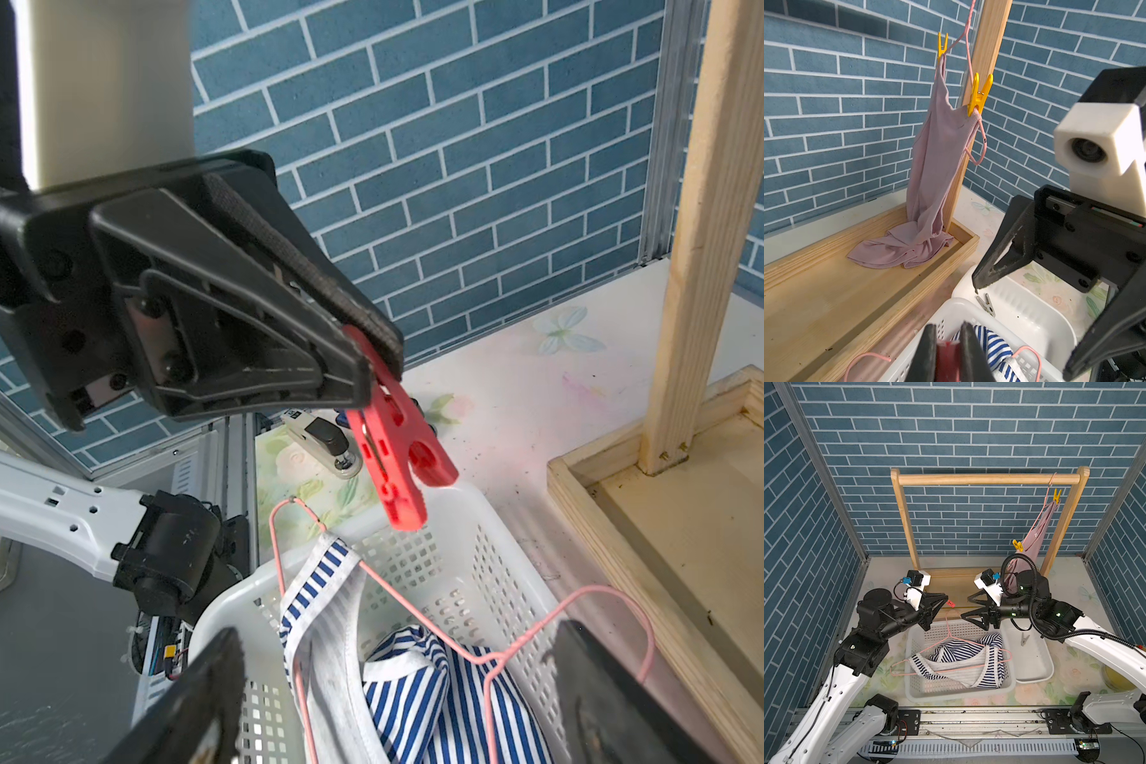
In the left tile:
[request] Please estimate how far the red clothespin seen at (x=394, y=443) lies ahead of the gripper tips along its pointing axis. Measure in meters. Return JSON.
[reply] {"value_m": 0.028}
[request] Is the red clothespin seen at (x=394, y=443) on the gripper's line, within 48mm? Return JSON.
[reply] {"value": true}
